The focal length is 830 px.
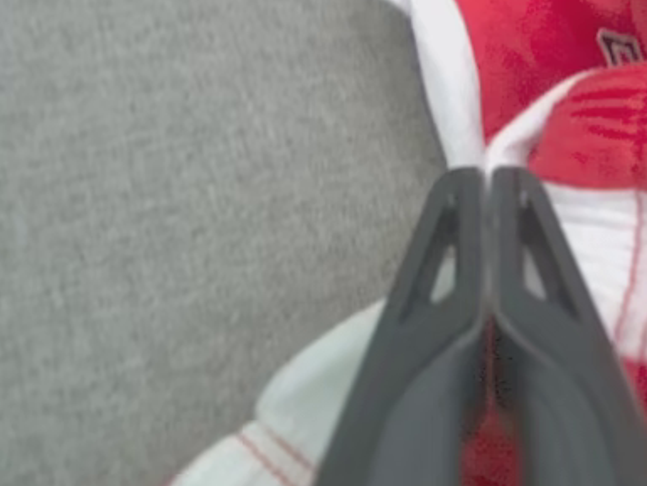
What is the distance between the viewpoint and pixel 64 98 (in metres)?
0.18

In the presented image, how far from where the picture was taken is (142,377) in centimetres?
16.1

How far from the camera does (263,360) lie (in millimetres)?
162

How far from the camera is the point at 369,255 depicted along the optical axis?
0.17m

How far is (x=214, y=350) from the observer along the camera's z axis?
163 mm

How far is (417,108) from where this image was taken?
0.18 meters

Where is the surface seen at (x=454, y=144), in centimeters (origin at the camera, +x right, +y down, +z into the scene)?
(2.4, -1.9, 15.5)

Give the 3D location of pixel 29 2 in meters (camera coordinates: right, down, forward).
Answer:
(-0.064, -0.053, 0.193)

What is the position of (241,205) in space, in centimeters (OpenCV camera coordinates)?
(-1.6, -0.8, 17.4)

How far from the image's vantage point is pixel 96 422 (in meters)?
0.16

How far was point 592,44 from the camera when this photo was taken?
154 mm

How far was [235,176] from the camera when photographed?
0.579 feet
